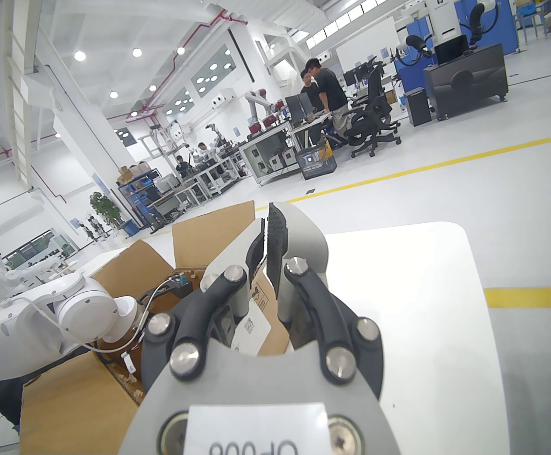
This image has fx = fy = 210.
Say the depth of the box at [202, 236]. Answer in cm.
44.2
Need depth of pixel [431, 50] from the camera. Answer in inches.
95.0
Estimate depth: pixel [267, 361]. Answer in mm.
58
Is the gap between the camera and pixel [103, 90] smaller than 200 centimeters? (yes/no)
no
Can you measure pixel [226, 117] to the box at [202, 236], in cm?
620.8
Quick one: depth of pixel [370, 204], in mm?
1776
